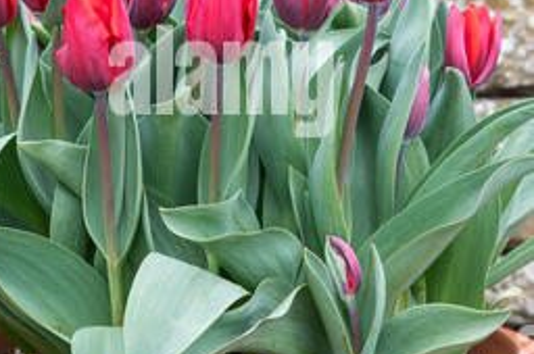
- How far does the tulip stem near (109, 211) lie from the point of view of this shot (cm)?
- Roughly 109.5cm.
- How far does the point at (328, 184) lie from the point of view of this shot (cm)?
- Roughly 110.1cm.
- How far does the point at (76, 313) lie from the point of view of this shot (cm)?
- Roughly 113.4cm.
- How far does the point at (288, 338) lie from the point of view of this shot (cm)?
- Roughly 111.4cm.
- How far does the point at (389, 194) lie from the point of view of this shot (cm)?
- Roughly 116.4cm.
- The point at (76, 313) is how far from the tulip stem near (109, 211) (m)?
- Roughly 0.070m.
